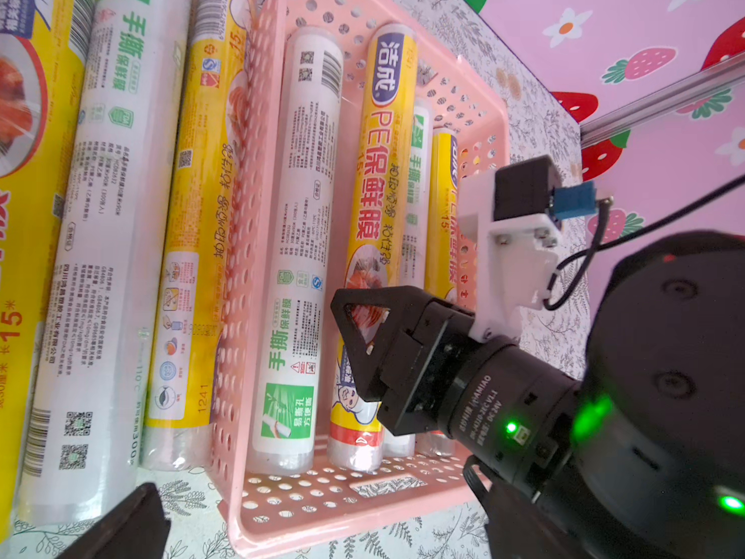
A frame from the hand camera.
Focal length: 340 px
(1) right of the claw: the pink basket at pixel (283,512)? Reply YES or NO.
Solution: NO
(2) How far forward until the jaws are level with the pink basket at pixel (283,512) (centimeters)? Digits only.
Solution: 5.5
